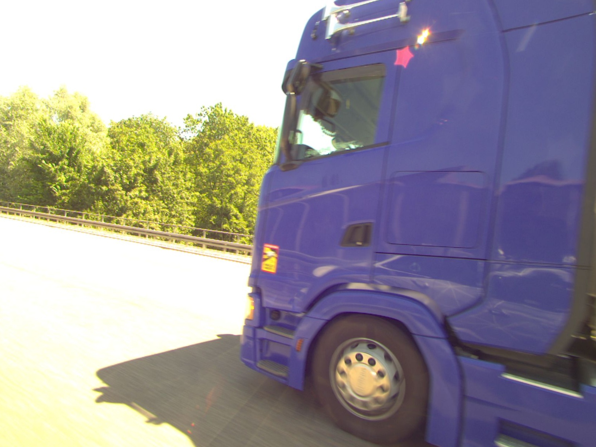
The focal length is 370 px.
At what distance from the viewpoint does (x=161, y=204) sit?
30848 mm

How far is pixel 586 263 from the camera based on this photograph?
217 centimetres

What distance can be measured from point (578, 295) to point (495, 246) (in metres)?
0.51

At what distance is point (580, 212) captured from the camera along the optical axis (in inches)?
87.1

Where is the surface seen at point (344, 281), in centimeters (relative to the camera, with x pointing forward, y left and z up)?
(294, -37, -45)

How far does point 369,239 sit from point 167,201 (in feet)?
103

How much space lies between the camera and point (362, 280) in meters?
2.89

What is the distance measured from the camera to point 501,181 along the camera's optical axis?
2.41 meters

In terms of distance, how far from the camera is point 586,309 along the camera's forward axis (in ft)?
6.98

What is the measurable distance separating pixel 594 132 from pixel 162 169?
34098 millimetres

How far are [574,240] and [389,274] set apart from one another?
1.16 metres

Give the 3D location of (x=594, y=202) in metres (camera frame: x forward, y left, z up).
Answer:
(2.18, -1.76, 0.12)

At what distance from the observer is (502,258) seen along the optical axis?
2379 mm

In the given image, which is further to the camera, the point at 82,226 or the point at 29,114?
the point at 29,114

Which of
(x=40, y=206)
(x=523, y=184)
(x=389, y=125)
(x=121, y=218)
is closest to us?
(x=523, y=184)

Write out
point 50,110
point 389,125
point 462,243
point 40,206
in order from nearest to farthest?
point 462,243 < point 389,125 < point 40,206 < point 50,110

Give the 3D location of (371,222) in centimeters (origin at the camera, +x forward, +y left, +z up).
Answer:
(291, -58, 0)

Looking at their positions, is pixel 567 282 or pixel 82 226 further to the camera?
pixel 82 226

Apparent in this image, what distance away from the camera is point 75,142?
3482 centimetres

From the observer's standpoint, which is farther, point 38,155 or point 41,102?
point 41,102

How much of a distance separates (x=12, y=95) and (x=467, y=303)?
5032cm

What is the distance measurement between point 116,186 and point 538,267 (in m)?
30.1

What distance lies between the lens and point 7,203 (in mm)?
38129
